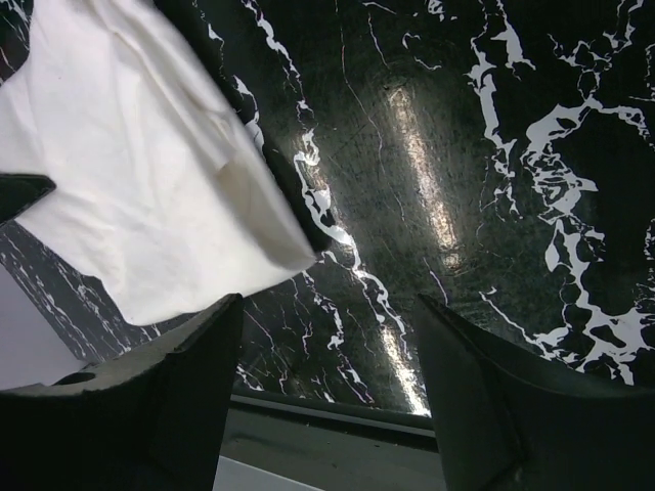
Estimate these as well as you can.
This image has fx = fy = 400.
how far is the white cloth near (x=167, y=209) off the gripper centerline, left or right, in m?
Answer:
0.116 m to the left.
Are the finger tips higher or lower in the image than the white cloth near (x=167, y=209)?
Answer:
Lower.
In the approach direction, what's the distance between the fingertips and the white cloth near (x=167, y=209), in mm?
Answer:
128 mm.
